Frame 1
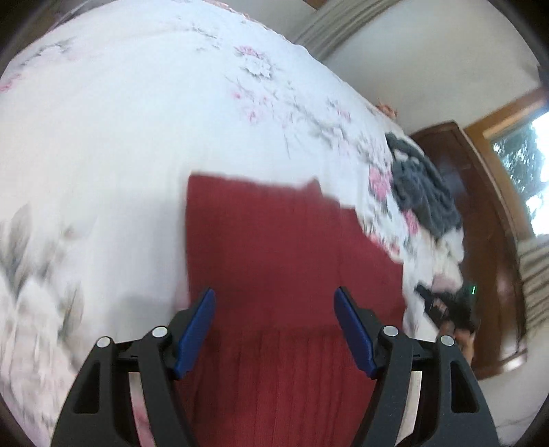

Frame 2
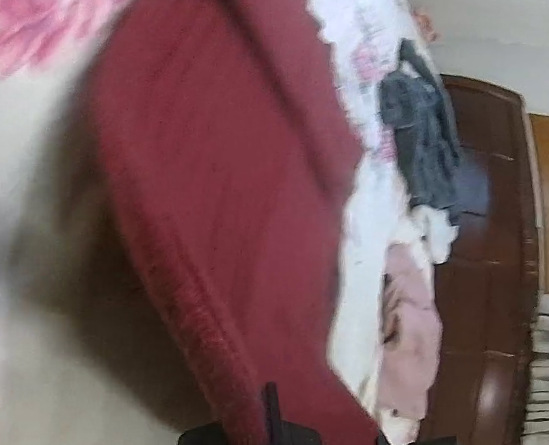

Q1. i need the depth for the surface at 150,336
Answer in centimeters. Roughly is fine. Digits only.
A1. 24

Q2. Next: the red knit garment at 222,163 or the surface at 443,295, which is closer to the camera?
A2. red knit garment at 222,163

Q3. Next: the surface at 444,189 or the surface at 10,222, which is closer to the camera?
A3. surface at 10,222

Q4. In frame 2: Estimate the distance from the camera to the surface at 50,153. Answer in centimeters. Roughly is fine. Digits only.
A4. 17

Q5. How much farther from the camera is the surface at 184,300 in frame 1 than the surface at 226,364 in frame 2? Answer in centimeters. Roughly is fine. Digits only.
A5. 8

